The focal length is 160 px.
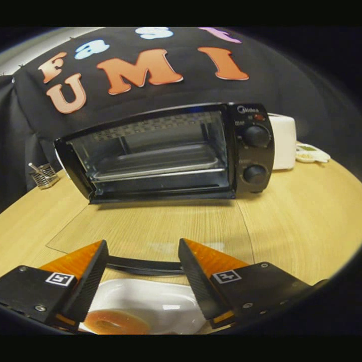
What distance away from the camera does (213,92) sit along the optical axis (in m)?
0.616

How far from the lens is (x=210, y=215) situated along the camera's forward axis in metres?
0.270

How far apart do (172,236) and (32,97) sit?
1.161m

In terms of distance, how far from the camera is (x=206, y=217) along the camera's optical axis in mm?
267

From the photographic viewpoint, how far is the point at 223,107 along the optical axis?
20.2 cm

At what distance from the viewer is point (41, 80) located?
1.669ft

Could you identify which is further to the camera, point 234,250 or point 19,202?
point 19,202

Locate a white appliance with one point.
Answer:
(283, 141)

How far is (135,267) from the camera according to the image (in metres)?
0.166

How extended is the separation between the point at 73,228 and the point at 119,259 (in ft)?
0.553

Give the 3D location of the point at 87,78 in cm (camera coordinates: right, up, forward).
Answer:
(-41.9, 60.2, 56.2)

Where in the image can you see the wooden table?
(309, 221)

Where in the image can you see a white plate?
(163,301)

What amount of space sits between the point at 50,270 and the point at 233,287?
112 mm

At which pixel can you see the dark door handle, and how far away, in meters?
(143, 265), 0.171 meters

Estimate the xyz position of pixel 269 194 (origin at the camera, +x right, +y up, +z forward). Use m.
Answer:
(0.180, -0.027, 0.295)

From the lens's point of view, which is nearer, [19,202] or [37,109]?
[19,202]

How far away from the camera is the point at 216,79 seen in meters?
0.571

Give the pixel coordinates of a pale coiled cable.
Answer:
(311, 153)

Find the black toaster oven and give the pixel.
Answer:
(168, 151)

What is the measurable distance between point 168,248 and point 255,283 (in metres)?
0.168

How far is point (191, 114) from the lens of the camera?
0.223 meters

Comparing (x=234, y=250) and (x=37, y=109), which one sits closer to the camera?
(x=234, y=250)
